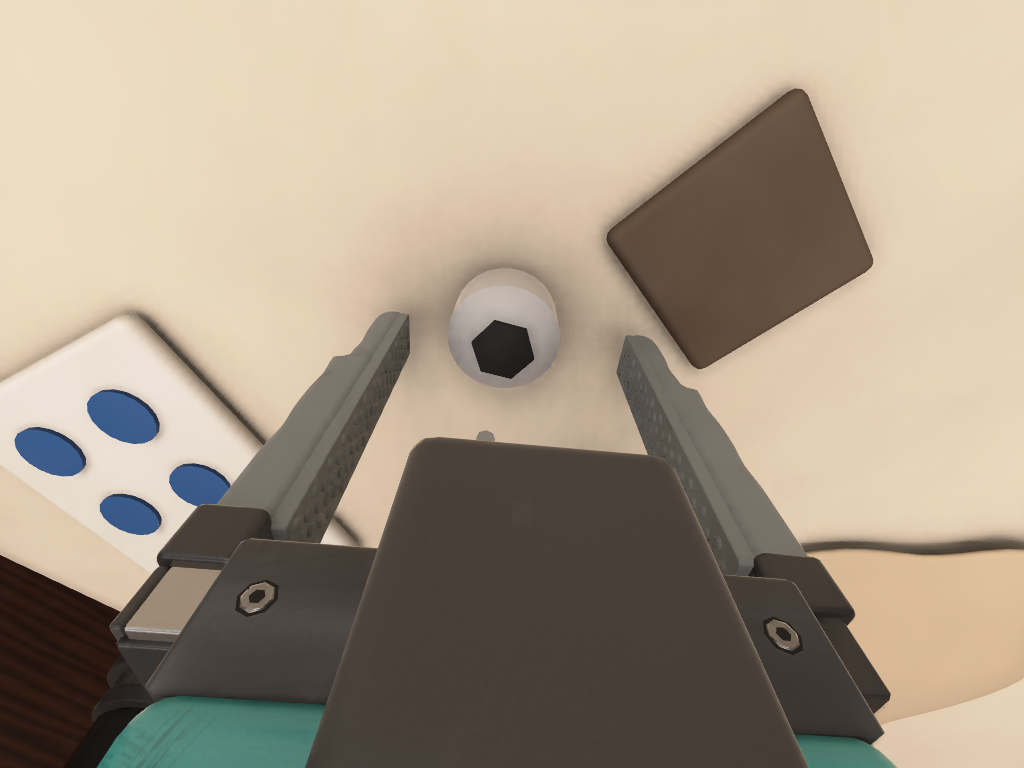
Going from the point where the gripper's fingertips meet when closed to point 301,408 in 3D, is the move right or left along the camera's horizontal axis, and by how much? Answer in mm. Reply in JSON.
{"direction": "left", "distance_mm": 52}

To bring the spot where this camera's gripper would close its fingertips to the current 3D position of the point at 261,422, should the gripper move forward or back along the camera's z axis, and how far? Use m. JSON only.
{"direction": "forward", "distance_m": 0.040}

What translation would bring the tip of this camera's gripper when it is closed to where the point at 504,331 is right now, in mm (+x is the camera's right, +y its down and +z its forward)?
(-4, -2, -25)

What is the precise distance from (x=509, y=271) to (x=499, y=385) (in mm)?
42

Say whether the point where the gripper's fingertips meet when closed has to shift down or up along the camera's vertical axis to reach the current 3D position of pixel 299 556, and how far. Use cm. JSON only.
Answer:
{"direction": "down", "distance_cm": 3.9}

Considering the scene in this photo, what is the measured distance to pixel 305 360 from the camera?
19.0 cm

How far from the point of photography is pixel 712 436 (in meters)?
0.111

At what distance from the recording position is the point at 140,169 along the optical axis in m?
0.152

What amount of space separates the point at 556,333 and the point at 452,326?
0.119ft

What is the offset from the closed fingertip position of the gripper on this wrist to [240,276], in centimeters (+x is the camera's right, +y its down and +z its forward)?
(-10.8, -2.7, 0.3)

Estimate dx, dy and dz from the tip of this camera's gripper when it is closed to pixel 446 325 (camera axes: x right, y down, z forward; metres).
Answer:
(-0.029, -0.009, 0.013)

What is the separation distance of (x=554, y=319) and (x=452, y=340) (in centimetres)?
3.6

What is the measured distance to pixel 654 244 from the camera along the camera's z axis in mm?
155

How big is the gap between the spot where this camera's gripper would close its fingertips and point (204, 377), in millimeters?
142

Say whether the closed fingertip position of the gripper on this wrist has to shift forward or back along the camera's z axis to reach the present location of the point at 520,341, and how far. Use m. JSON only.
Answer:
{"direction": "back", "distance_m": 0.024}

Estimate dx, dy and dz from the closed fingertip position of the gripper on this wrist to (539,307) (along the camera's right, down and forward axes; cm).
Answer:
(0.8, -1.0, -2.1)

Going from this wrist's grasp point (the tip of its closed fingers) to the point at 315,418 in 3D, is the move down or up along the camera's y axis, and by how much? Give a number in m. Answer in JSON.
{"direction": "down", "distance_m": 0.023}

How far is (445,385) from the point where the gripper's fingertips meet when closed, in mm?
45

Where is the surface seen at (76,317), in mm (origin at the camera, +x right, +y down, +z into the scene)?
(-181, -28, 181)

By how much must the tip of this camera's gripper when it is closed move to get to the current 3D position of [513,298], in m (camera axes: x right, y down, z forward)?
(-0.001, -0.013, -0.024)
